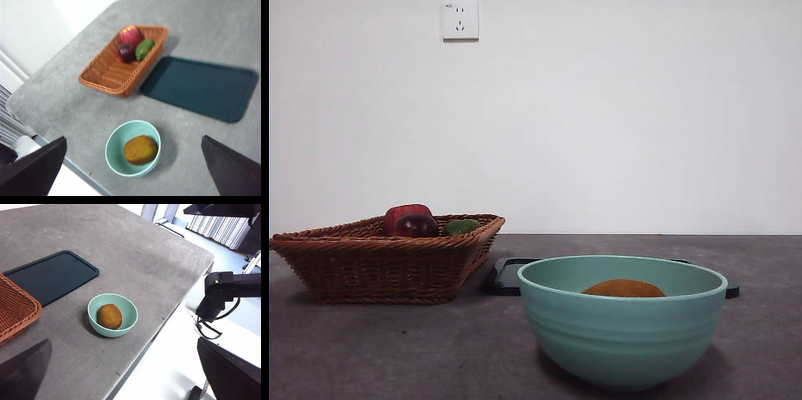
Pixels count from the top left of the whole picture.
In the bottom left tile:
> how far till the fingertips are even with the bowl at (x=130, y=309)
about 350 mm
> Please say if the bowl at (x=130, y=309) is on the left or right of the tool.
right
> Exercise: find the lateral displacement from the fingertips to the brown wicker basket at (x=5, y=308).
273 mm to the left
